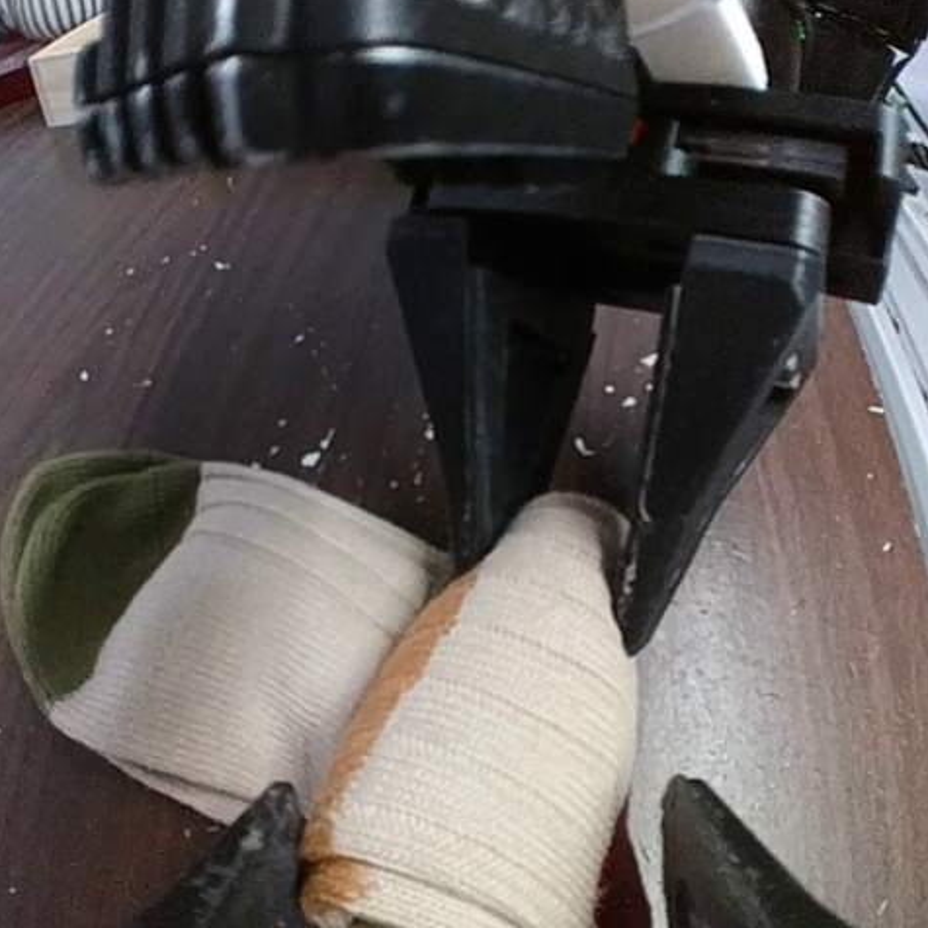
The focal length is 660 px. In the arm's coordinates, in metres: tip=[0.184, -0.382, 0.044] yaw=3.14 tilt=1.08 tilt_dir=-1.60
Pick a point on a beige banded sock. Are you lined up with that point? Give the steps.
Beige banded sock: pixel (471, 800)
Where the gripper would land if it went straight down: (485, 813)
Offset right in the image ≈ -0.002 m
Offset up in the image ≈ 0.000 m
Image right, in the arm's axes = (cos(yaw), sin(yaw)) = (cos(3.14), sin(3.14)) = (-1.000, 0.002)
Image up, in the arm's axes = (-sin(yaw), cos(yaw)) = (-0.002, -1.000)
Move = offset right × image right + offset up × image up = -0.002 × (-1.000, 0.002) + 0.000 × (-0.002, -1.000) = (0.002, 0.000) m
Target = tip + move = (0.184, -0.382) + (0.002, 0.000) = (0.186, -0.382) m
Length of the move = √(0.002² + 0.000²) = 0.002 m
Lined up (within 0.02 m)? 0.002 < 0.02, so yes
